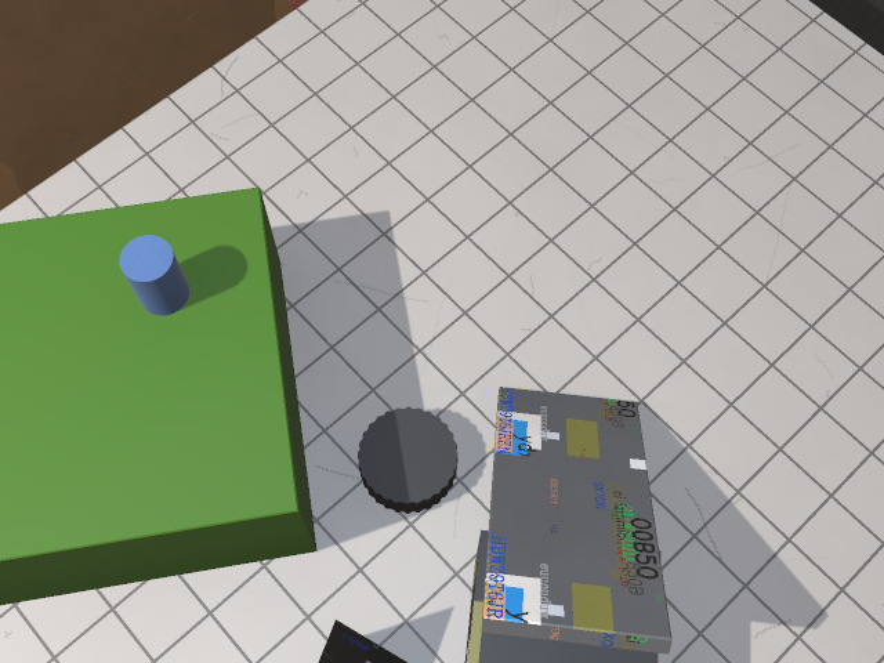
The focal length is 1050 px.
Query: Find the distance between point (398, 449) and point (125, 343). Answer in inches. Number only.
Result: 4.1
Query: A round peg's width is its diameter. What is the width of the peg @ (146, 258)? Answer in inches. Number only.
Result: 0.7
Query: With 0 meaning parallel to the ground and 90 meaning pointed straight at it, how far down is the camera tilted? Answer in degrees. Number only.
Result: 66
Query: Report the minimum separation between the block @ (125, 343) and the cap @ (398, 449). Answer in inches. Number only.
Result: 0.8
